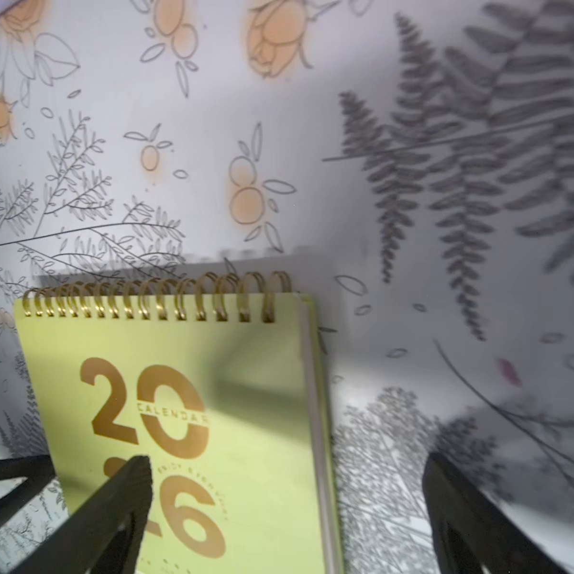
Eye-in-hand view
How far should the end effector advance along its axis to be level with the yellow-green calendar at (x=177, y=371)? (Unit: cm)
Around 3 cm to go.

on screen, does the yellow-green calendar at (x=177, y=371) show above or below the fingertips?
In the image, the yellow-green calendar at (x=177, y=371) is above the fingertips.

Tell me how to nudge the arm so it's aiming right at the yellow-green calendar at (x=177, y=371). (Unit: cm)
Shift it 4 cm to the left and 1 cm up.

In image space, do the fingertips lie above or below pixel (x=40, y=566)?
The fingertips appear above pixel (x=40, y=566) in the picture.

